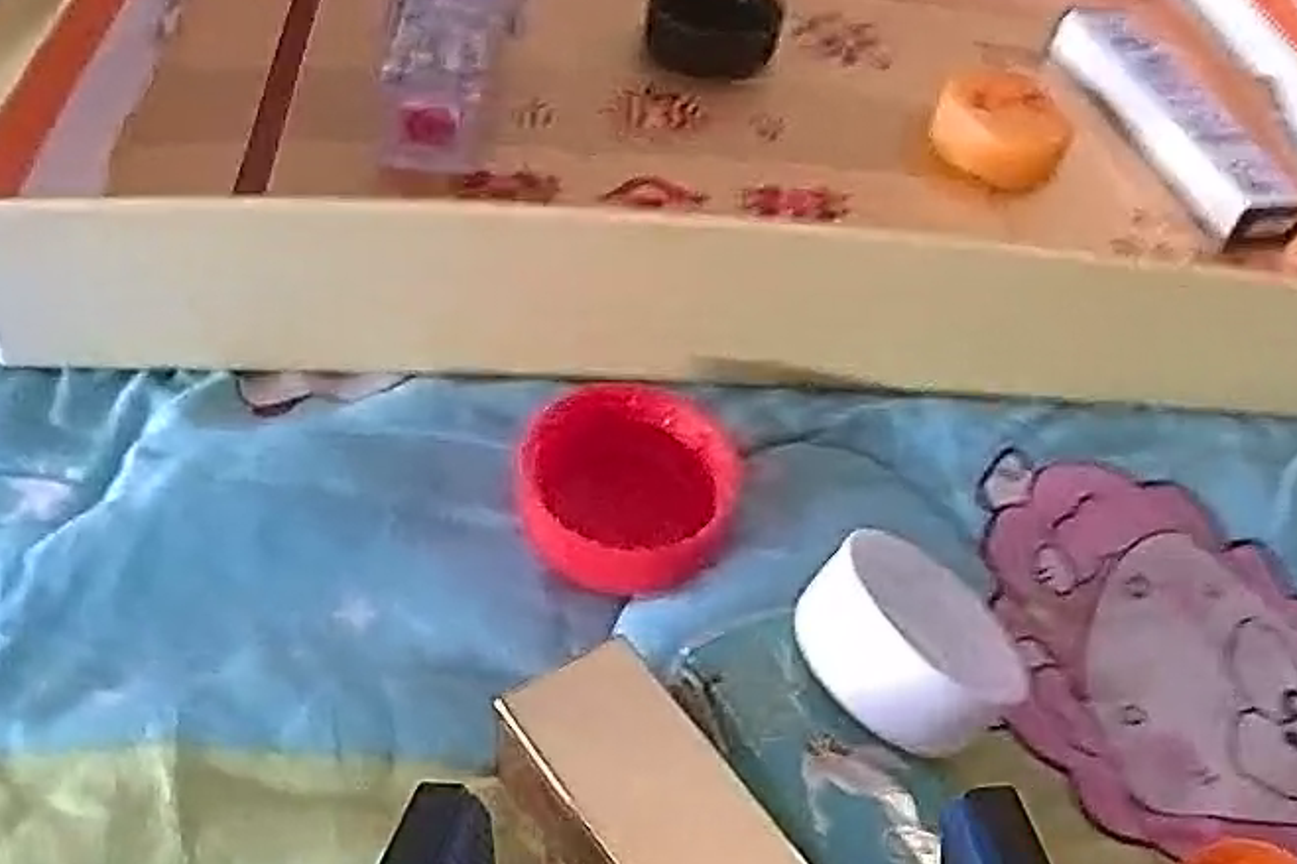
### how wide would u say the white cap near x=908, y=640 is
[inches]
Somewhere near 1.1 inches.

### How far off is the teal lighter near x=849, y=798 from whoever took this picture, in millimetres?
Close to 141 millimetres.

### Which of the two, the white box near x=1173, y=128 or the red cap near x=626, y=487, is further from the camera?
The white box is further away.

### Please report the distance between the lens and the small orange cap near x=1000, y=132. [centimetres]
About 24.1 centimetres from the camera.

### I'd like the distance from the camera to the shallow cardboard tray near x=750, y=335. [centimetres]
Estimated at 18.8 centimetres.

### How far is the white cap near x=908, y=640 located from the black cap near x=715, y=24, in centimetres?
It comes to 16.9 centimetres.

